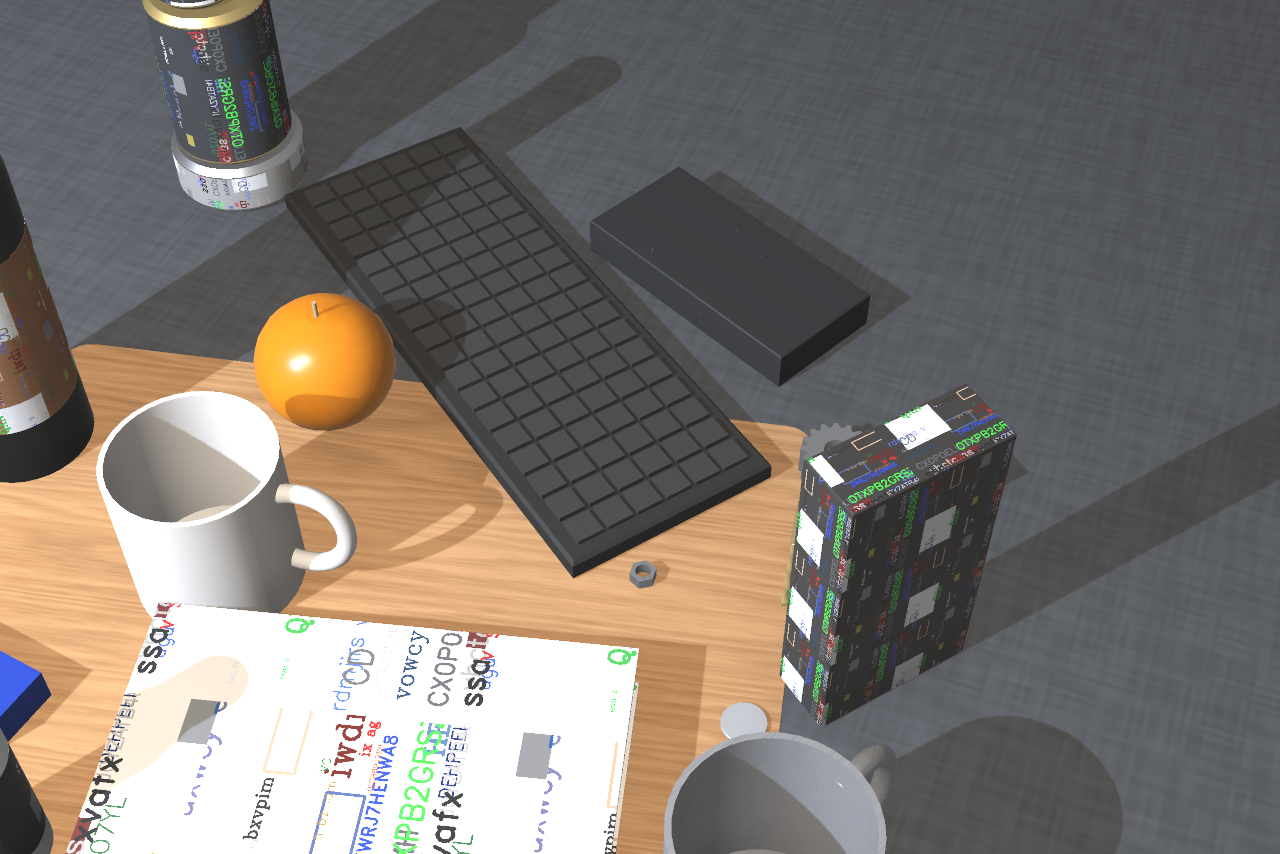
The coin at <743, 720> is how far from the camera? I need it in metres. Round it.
0.85 m

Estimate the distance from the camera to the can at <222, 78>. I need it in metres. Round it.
1.03 m

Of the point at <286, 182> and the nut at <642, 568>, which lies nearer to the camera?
The nut at <642, 568>

